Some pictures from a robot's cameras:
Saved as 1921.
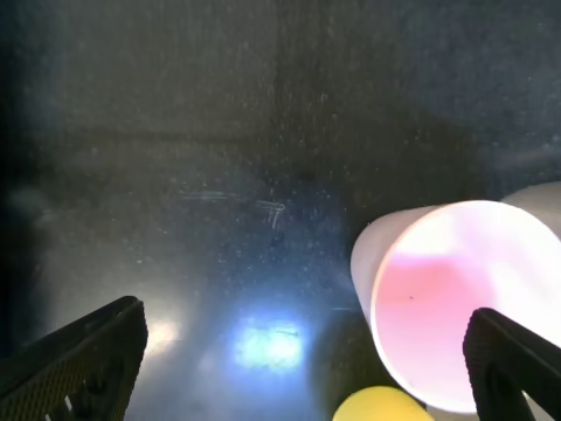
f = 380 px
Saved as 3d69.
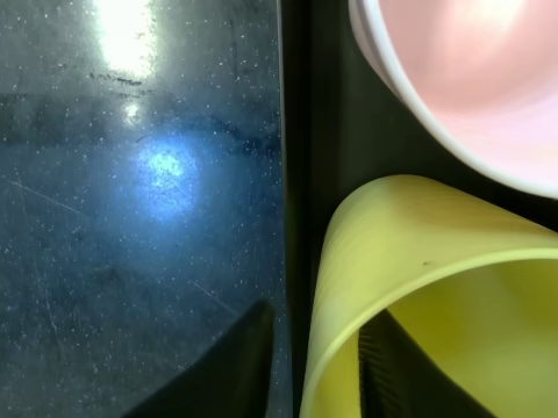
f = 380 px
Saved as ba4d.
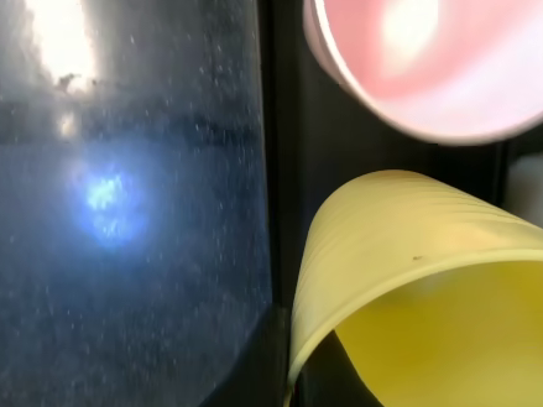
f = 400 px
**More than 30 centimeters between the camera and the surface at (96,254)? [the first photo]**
No.

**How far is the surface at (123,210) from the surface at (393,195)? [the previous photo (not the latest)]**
9.8 centimeters.

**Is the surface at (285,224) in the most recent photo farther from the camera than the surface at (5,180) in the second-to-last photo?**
Yes.

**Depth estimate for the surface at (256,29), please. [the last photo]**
16.5 centimeters.

